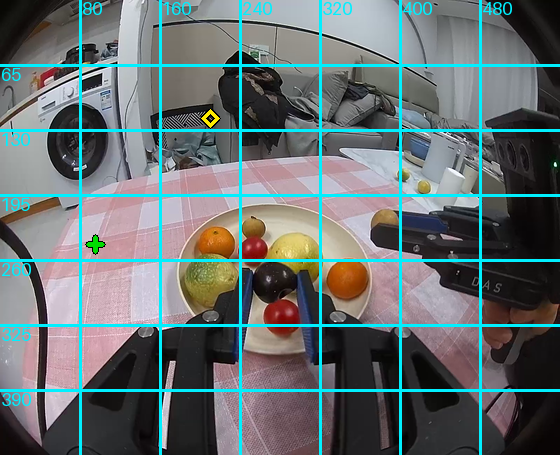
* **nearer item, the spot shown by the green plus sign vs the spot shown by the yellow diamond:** the spot shown by the green plus sign
